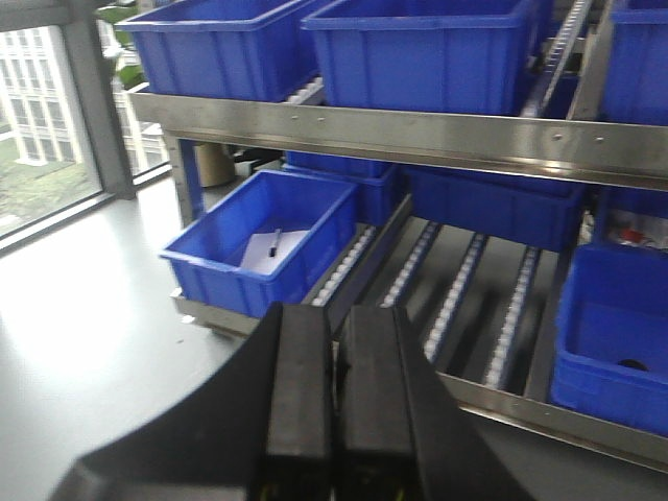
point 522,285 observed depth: 131 cm
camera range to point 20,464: 110 cm
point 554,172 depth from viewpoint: 82 cm
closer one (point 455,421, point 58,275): point 455,421
